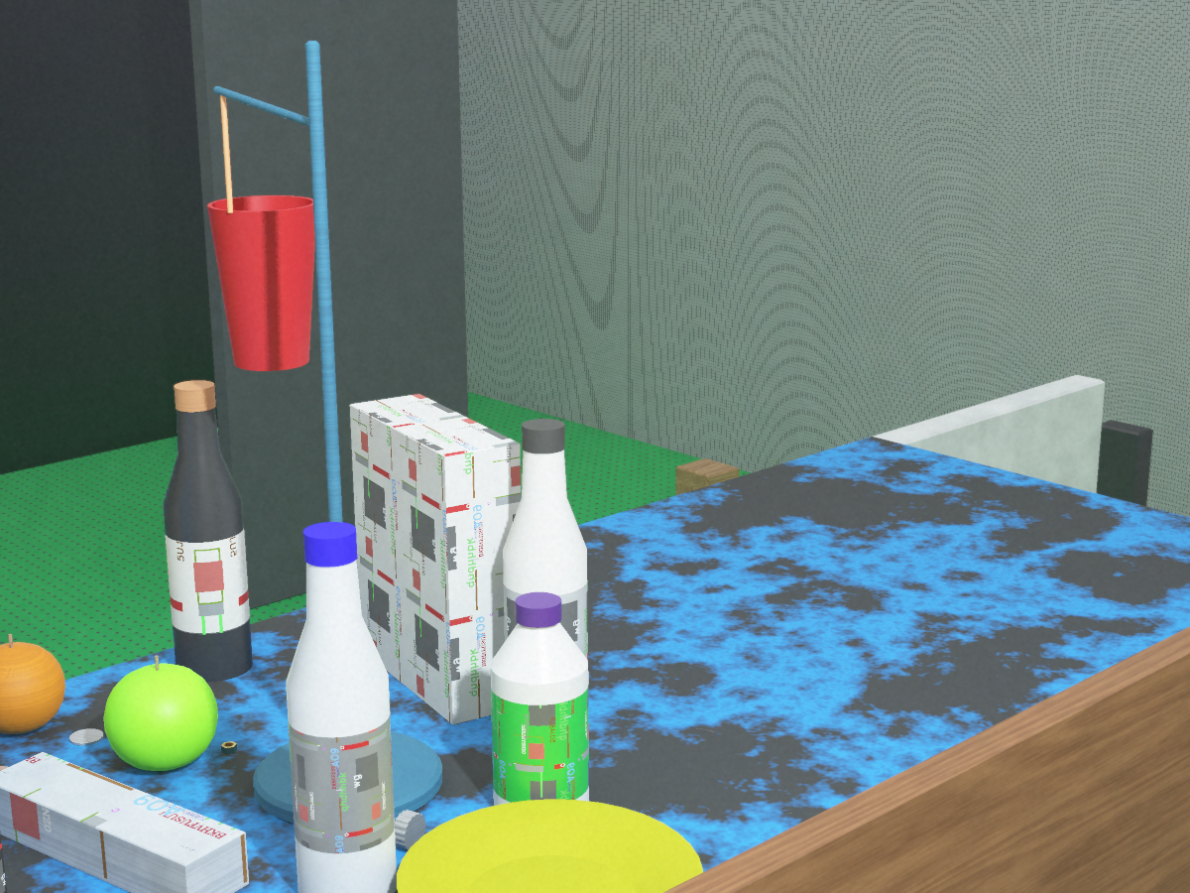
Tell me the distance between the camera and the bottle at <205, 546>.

1.34 m.

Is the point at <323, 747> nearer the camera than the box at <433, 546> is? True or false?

True.

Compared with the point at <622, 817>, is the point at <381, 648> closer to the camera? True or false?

False.

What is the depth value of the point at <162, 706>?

1.19 m.

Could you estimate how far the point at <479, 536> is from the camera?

1.27 m.

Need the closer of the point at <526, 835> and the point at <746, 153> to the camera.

The point at <526, 835>.

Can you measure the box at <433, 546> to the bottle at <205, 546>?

0.19 m.

